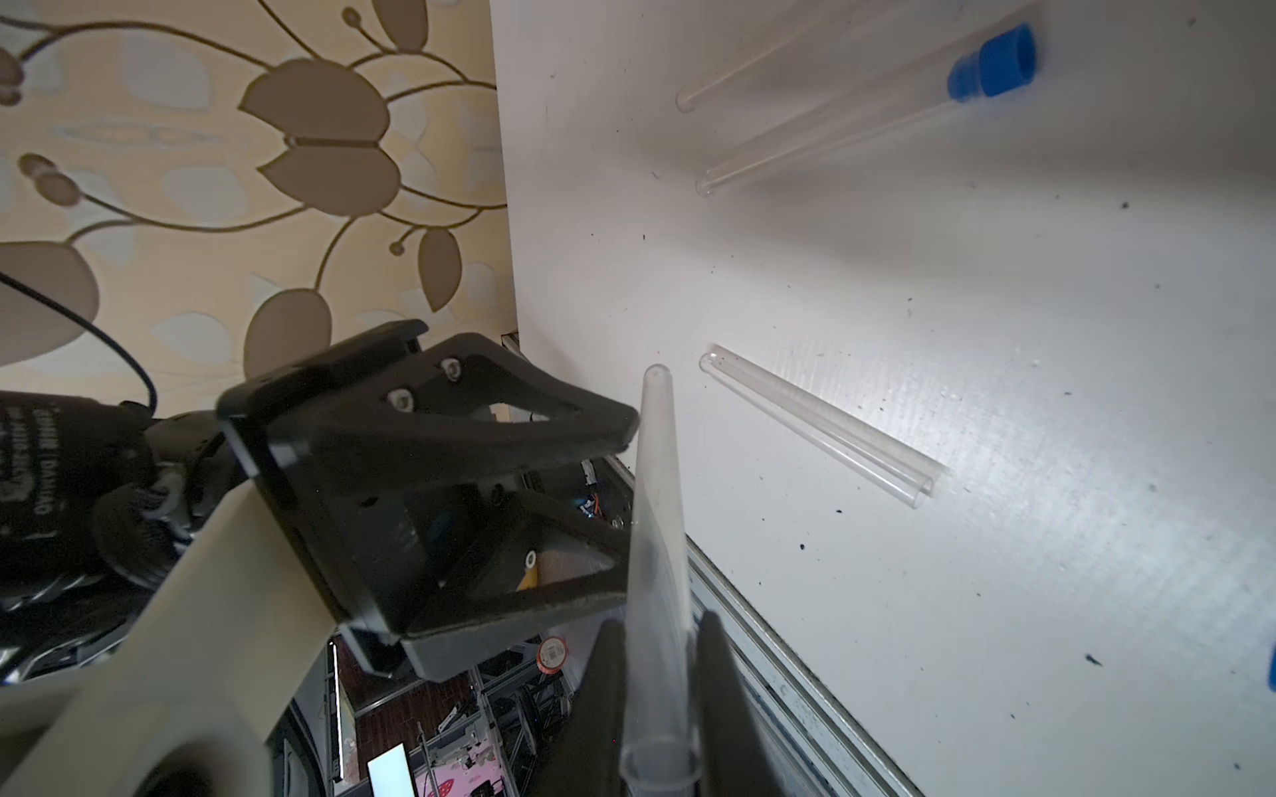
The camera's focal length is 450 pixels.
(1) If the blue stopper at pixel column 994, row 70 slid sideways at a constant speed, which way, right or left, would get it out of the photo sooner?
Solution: right
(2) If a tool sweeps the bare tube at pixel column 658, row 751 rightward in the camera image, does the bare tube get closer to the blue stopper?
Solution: yes
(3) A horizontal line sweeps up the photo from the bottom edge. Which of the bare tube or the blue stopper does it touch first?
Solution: the bare tube
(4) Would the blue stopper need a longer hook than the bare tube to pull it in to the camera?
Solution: yes
